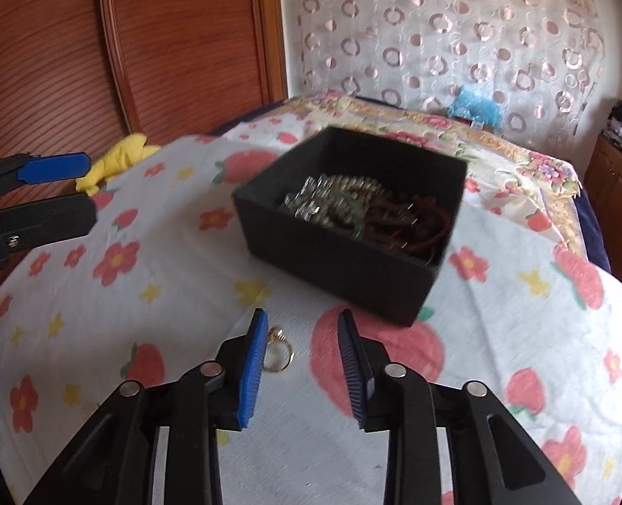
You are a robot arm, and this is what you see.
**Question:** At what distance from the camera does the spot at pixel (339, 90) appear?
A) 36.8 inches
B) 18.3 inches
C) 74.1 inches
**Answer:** C)

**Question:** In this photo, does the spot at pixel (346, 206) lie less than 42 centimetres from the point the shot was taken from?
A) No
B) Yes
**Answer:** B)

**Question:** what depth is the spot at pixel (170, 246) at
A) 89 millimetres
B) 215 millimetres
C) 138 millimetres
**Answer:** B)

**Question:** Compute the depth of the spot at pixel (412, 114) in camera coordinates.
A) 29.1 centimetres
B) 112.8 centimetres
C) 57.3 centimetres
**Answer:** B)

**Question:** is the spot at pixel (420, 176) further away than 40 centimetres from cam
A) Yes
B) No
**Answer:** B)

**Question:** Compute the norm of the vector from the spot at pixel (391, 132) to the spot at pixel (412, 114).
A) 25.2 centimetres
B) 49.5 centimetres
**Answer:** A)

